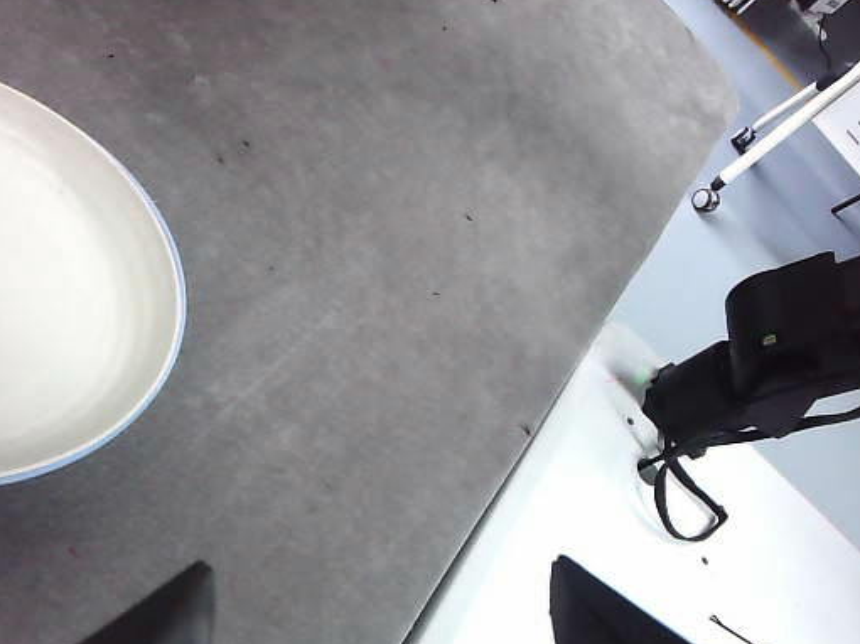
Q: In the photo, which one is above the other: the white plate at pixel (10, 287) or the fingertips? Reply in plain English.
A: The white plate at pixel (10, 287) appears above the fingertips in the photo.
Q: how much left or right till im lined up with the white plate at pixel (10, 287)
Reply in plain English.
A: Measured sideways from the fingers, the position of the white plate is 166 millimeters left.
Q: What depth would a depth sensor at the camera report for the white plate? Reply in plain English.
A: The white plate lies at roughly 340 millimeters from the camera.
